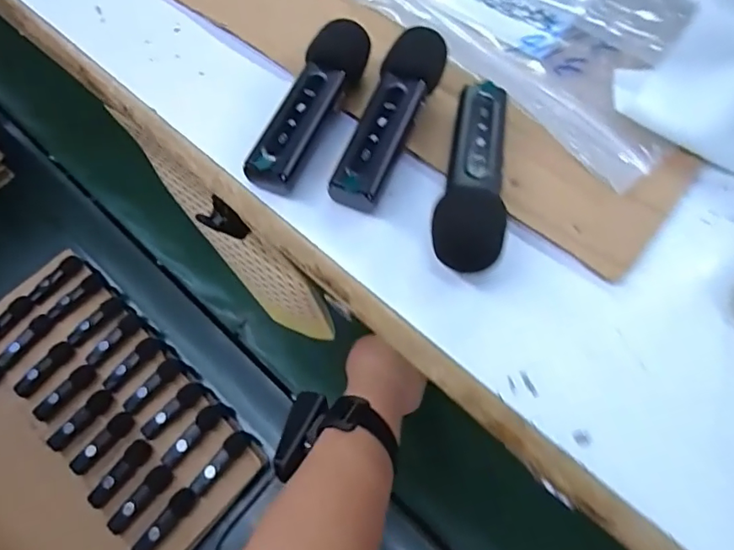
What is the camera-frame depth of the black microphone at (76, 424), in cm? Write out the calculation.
Edges: (51, 449), (109, 392)
True span across the line of sight ≈ 8.1 cm
Apparent span = √((109 - 51)² + (449 - 392)²) = 81 px
Focal length ≈ 530 px
Distance = focal length × true span / apparent span = 530 × 8.1 / 81 = 53.0 cm
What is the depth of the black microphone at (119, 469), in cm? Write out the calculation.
Edges: (147, 442), (92, 505)
True span across the line of sight ≈ 8.0 cm
Apparent span = √((147 - 92)² + (505 - 442)²) = 84 px
Distance = focal length × true span / apparent span = 530 × 8.0 / 84 = 50.5 cm
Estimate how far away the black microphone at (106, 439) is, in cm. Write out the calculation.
Edges: (72, 471), (131, 415)
True span across the line of sight ≈ 8.0 cm
Apparent span = √((131 - 72)² + (471 - 415)²) = 81 px
Distance = focal length × true span / apparent span = 530 × 8.0 / 81 = 52.3 cm
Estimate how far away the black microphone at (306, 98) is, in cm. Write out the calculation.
Edges: (357, 22), (265, 189)
True span across the line of sight ≈ 6.1 cm
Apparent span = √((357 - 265)² + (189 - 22)²) = 191 px
Distance = focal length × true span / apparent span = 530 × 6.1 / 191 = 16.9 cm
